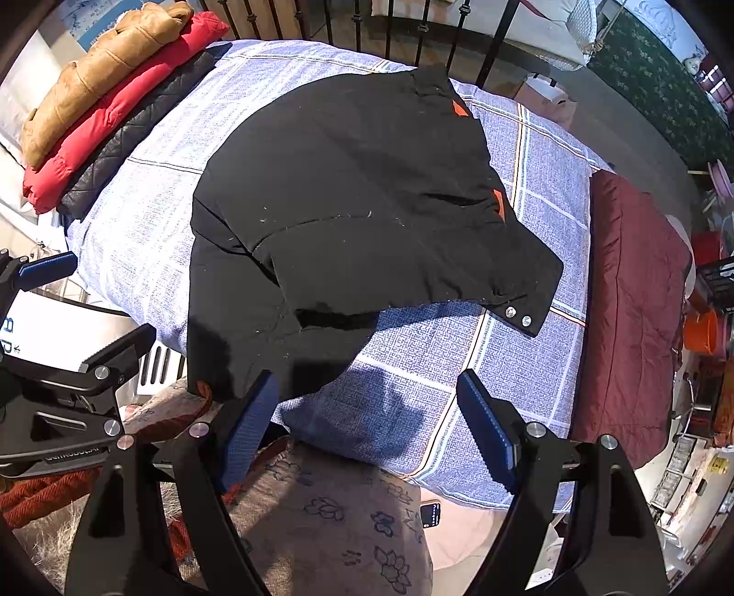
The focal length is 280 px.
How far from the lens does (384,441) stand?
0.282 m

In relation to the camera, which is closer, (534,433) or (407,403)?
(534,433)

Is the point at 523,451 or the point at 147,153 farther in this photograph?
the point at 147,153

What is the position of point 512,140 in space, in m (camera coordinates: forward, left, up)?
(0.361, -0.239, 0.252)

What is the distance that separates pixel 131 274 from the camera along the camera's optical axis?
313 millimetres

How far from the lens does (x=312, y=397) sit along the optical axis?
0.290 metres

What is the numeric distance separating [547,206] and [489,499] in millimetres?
418

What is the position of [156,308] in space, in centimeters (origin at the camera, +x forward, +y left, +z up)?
(30.3, 28.0, -1.6)

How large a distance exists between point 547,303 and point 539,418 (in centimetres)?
15.1

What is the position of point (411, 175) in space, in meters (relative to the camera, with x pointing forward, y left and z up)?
(0.328, -0.058, 0.151)

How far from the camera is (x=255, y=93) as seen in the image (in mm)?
384

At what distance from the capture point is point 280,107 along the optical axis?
289 mm

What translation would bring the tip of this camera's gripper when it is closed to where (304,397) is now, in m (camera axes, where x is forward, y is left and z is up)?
(0.162, 0.068, -0.075)

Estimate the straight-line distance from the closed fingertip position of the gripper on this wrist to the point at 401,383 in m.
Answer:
0.176

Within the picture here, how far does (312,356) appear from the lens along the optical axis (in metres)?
0.278

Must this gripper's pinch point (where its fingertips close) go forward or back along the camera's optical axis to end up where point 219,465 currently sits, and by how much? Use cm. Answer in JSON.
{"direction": "back", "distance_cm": 7.0}

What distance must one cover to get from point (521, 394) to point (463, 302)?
140 millimetres

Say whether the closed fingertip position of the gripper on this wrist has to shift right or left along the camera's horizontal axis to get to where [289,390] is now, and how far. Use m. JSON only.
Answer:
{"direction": "left", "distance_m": 0.079}

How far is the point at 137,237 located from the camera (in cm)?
32.5

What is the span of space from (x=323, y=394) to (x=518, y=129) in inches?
19.63

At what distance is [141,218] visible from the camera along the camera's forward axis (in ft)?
1.090

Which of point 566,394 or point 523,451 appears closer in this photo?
point 523,451

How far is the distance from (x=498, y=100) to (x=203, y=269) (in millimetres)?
541

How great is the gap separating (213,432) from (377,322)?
0.238 meters

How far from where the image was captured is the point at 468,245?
0.315 m
